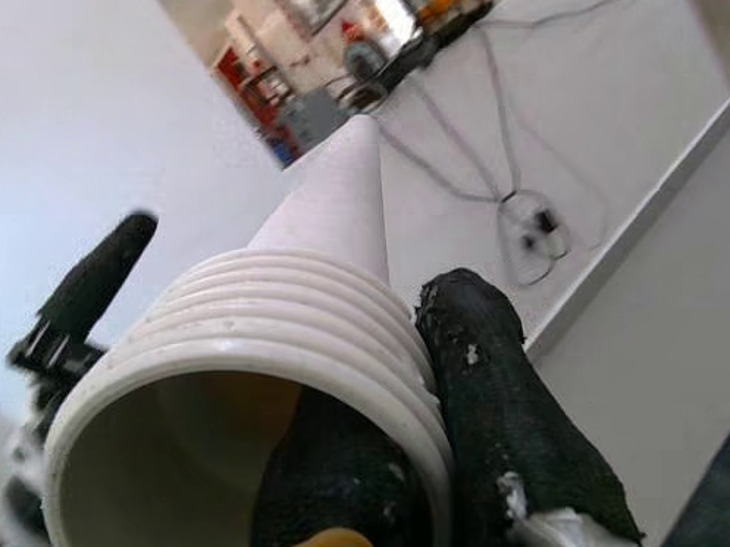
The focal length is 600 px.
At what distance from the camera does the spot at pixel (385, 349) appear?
The distance from the camera to the spot at pixel (385, 349) is 0.069 metres.
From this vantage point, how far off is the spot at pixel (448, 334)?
From where the picture was taken, the spot at pixel (448, 334) is about 0.077 metres away.
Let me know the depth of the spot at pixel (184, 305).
In camera coordinates, the spot at pixel (184, 305) has a depth of 0.070 metres.
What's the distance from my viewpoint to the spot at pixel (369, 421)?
Seen from the camera, the spot at pixel (369, 421) lies at a depth of 0.063 metres.
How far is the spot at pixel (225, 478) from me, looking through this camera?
Seen from the camera, the spot at pixel (225, 478) lies at a depth of 0.101 metres.
